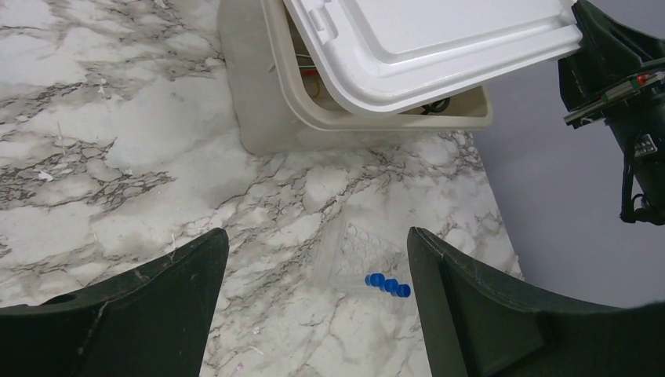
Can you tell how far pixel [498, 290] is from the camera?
around 8.0 cm
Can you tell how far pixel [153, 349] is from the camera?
around 8.5 cm
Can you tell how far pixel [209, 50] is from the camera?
around 36.4 cm
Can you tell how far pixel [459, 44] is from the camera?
around 24.7 cm
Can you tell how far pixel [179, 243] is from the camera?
around 30.2 cm
